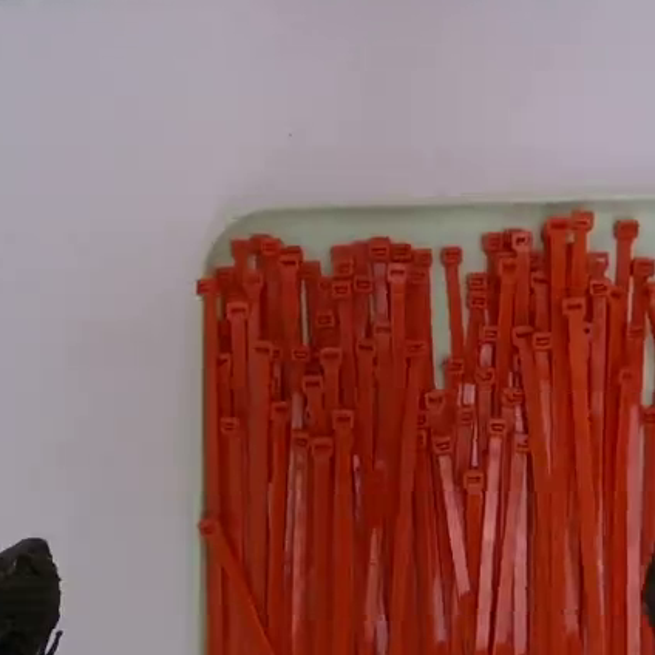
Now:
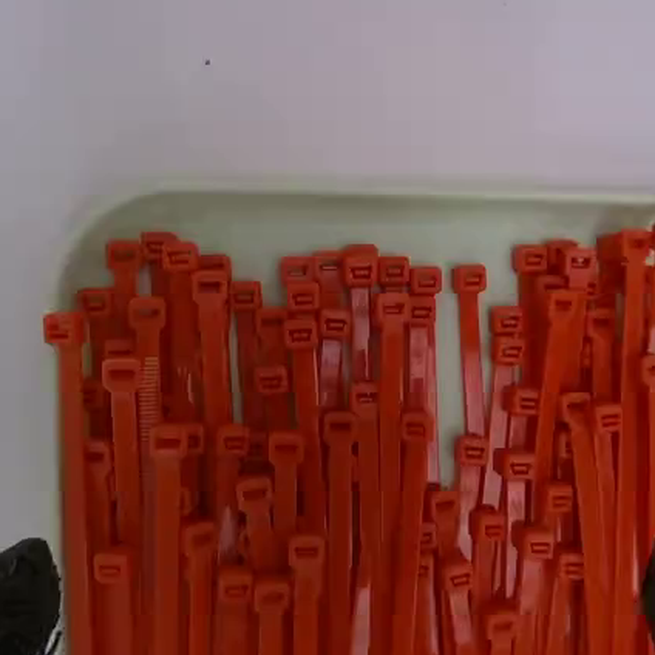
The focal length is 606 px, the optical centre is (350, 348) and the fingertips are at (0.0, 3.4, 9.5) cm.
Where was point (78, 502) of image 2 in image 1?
[212, 388]
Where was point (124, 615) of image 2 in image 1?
[236, 455]
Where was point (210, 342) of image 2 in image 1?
[288, 295]
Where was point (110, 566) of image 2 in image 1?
[229, 423]
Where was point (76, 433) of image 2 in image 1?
[212, 349]
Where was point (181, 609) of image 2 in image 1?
[269, 455]
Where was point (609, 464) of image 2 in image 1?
[546, 372]
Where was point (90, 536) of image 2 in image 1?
[219, 407]
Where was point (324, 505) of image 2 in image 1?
[356, 395]
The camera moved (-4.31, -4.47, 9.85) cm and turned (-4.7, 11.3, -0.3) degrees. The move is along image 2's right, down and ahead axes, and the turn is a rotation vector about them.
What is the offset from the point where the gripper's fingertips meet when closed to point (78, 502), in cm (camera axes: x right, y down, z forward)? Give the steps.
Same point in image 1: (212, 388)
Lens distortion: small
Without the rotation = (212, 388) rotated by (4.7, -11.3, 0.3) degrees = (79, 338)
Shift in y = 338 - 502 = -164 px
Pixels from centre = 338 - 348 = -10 px
Depth = (focal length * move down - pixels from centre * move ahead) / shift = (606 * (-4.47) - (-10) * 9.85) / (-164) = (-2708.82 - (-98.5)) / (-164) = -2610.32 / (-164) = 15.9 cm
Right of the camera = (x - centre x) * depth / focal length = (78 - 350) * 15.9 / 606 = -7.1 cm
Down from the camera = (y - centre y) * depth / focal length = (502 - 348) * 15.9 / 606 = 4.0 cm
Offset = (right, down, depth) - fingertips = (-7.1, 4.0, 15.9) - (0.0, 3.4, 9.5) = (-7.1, 0.6, 6.4) cm
Between the fingers? no
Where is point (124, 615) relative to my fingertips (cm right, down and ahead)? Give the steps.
Same point in image 1: (236, 455)
Lens distortion: small
Without the rotation = (236, 455) rotated by (4.7, -11.3, 0.3) degrees = (107, 408)
Shift in y = 408 - 615 = -207 px
Pixels from centre = 408 - 348 = 60 px
Depth = (focal length * move down - pixels from centre * move ahead) / shift = (606 * (-4.47) - 60 * 9.85) / (-207) = (-2708.82 - 591) / (-207) = -3299.82 / (-207) = 15.9 cm
Right of the camera = (x - centre x) * depth / focal length = (124 - 350) * 15.9 / 606 = -5.9 cm
Down from the camera = (y - centre y) * depth / focal length = (615 - 348) * 15.9 / 606 = 7.0 cm
Offset = (right, down, depth) - fingertips = (-5.9, 7.0, 15.9) - (0.0, 3.4, 9.5) = (-5.9, 3.6, 6.4) cm
Between the fingers? no
